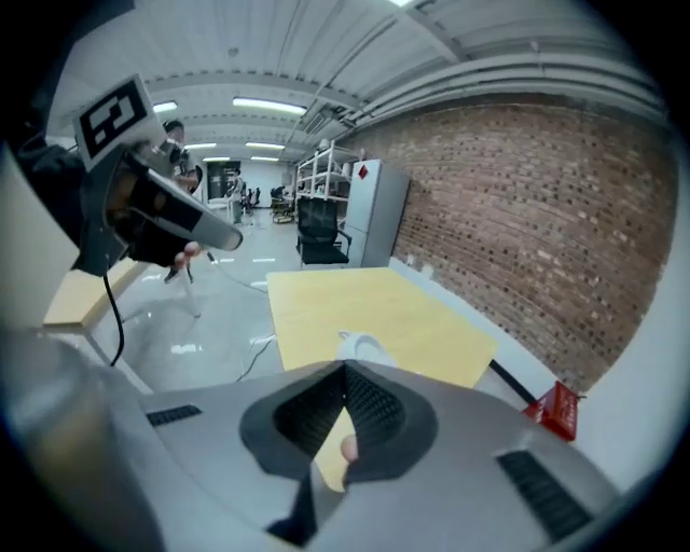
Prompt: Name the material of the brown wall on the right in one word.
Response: Brick

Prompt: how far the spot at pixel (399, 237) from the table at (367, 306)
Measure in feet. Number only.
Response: 5.5

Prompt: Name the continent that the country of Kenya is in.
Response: Kenya is in Africa.

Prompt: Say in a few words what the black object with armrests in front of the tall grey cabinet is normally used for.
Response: Sitting on.

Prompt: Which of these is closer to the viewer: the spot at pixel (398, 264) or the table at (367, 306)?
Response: table at (367, 306)

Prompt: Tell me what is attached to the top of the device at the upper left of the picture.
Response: It is a square black-and-white marker tag.

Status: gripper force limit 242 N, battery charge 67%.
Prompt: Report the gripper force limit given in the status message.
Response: The gripper force limit is 242 N.

